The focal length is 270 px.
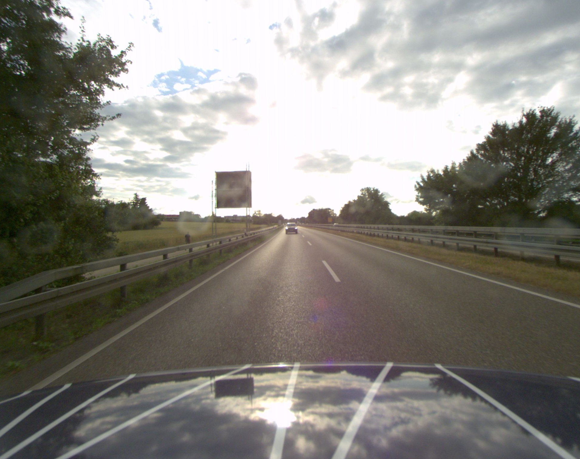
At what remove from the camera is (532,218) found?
2365cm

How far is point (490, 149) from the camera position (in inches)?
986

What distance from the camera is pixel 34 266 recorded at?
6.41 meters

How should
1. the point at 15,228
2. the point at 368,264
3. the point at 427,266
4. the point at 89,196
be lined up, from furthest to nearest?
the point at 368,264, the point at 427,266, the point at 89,196, the point at 15,228

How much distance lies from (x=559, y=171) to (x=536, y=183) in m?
2.36

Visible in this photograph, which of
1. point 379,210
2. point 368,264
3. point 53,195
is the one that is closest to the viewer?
point 53,195

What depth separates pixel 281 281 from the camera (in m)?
7.86

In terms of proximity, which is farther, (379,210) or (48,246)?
(379,210)

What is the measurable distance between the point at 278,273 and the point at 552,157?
2719cm

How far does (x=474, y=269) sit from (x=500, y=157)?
22.7 metres

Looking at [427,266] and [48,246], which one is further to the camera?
[427,266]

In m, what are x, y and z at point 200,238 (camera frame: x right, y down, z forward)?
(-12.67, 1.25, 39.46)

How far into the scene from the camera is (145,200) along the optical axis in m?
72.7

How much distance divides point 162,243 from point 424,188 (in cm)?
3257

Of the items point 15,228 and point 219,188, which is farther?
point 219,188

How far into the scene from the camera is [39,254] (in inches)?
251

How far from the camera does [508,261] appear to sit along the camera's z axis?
1030 centimetres

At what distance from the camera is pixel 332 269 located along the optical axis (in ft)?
31.5

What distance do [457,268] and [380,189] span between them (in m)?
62.6

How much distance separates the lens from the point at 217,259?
544 inches

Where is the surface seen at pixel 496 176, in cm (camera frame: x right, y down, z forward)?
(1900, -482, 2462)

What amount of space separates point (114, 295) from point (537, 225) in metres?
30.7

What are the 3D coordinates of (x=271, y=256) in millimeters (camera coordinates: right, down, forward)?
(-914, 1364, 13969)
